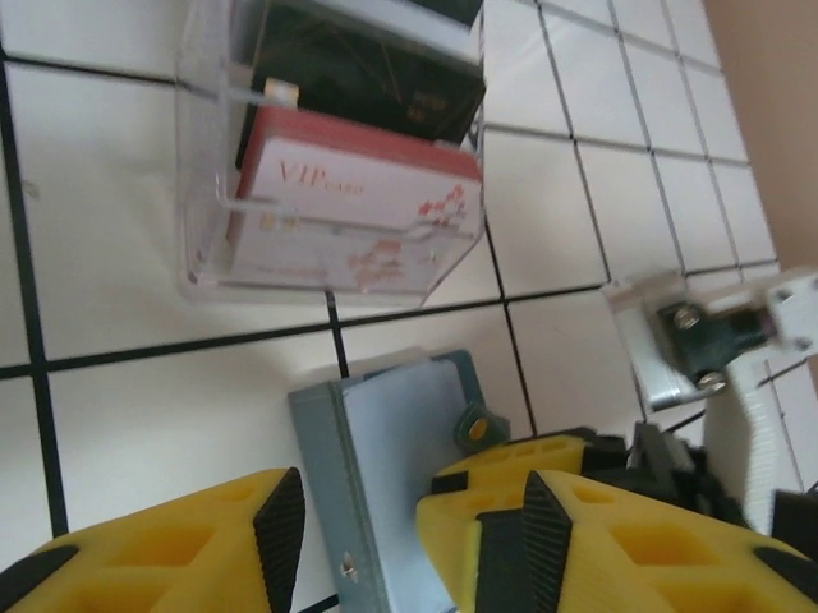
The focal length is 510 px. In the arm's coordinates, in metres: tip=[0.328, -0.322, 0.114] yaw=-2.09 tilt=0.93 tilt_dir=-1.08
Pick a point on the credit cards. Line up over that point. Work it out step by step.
Credit cards: at (358, 211)
Spot straight below the gripper: (238, 476)
Offset right in the image ≈ 0.021 m
Offset up in the image ≈ 0.090 m
Image right, in the arm's axes = (cos(yaw), sin(yaw)) = (cos(-2.09), sin(-2.09)) = (-0.496, -0.868)
Image up, in the arm's axes = (-sin(yaw), cos(yaw)) = (0.868, -0.496)
Move = offset right * image right + offset up * image up = 0.021 * (-0.496, -0.868) + 0.090 * (0.868, -0.496) = (0.068, -0.063) m
Goal = tip + move = (0.328, -0.322) + (0.068, -0.063) = (0.396, -0.385) m
Distance to move = sqrt(0.068^2 + (-0.063)^2) = 0.093 m
Already lined up (within 0.02 m)? 0.093 >= 0.02, so no
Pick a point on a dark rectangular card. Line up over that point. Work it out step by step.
Dark rectangular card: at (371, 77)
Spot straight below the gripper: (238, 476)
Offset right in the image ≈ 0.015 m
Offset up in the image ≈ 0.132 m
Image right, in the arm's axes = (cos(yaw), sin(yaw)) = (cos(-2.09), sin(-2.09)) = (-0.496, -0.868)
Image up, in the arm's axes = (-sin(yaw), cos(yaw)) = (0.868, -0.496)
Move = offset right * image right + offset up * image up = 0.015 * (-0.496, -0.868) + 0.132 * (0.868, -0.496) = (0.107, -0.078) m
Goal = tip + move = (0.328, -0.322) + (0.107, -0.078) = (0.435, -0.400) m
Distance to move = sqrt(0.107^2 + (-0.078)^2) = 0.132 m
Already lined up (within 0.02 m)? 0.132 >= 0.02, so no
